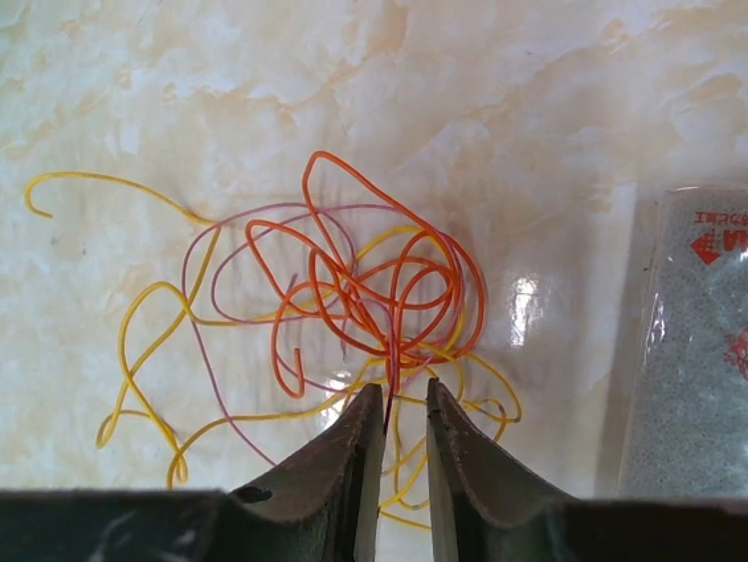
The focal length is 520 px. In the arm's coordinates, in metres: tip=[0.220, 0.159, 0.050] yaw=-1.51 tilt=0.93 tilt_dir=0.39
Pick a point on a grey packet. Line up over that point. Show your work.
Grey packet: pixel (738, 407)
Where the gripper would land: (450, 378)
Offset right in the image ~ 0.085 m
Offset up in the image ~ 0.000 m
Image right, in the arm's axes = (cos(yaw), sin(yaw)) = (cos(-1.51), sin(-1.51)) = (0.061, -0.998)
Image up, in the arm's axes = (-sin(yaw), cos(yaw)) = (0.998, 0.061)
Move = offset right * image right + offset up * image up = 0.085 * (0.061, -0.998) + 0.000 * (0.998, 0.061) = (0.005, -0.085) m
New position = tip + move = (0.220, 0.159) + (0.005, -0.085) = (0.225, 0.074) m
Distance to move = sqrt(0.005**2 + (-0.085)**2) = 0.085 m
Lined up before moving (within 0.02 m)? 0.085 >= 0.02, so no
